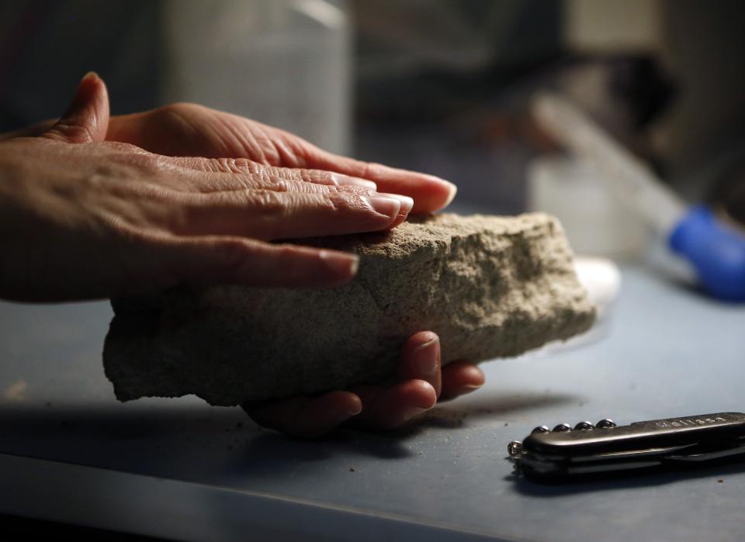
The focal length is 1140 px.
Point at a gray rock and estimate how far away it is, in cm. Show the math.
Position in the image: (359, 315)
Endpoints: (107, 365), (573, 268)
Size in pixels = sqrt((573 - 107)^2 + (365 - 268)^2) = 476 px
Actual size ≈ 16.5 cm
Distance from the camera = focal length * actual size / size in pixels = 1140 * 16.5 / 476 = 39.5 cm
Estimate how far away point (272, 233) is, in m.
0.37
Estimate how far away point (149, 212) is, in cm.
36.0
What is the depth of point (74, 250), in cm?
35.3
